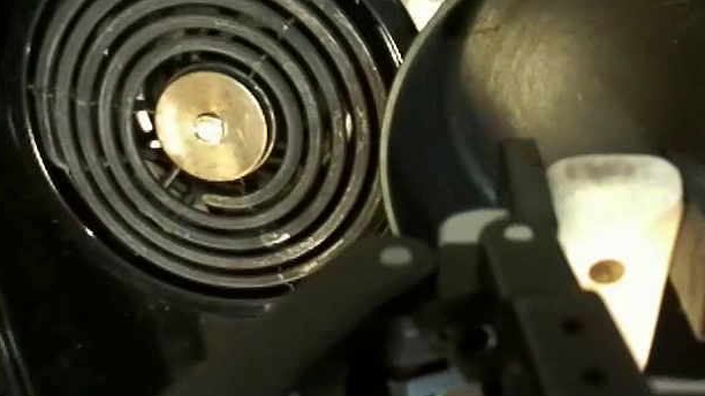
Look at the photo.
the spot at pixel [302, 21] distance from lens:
16.1in
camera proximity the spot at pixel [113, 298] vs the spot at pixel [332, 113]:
the spot at pixel [332, 113]
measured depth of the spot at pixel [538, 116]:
15.6in
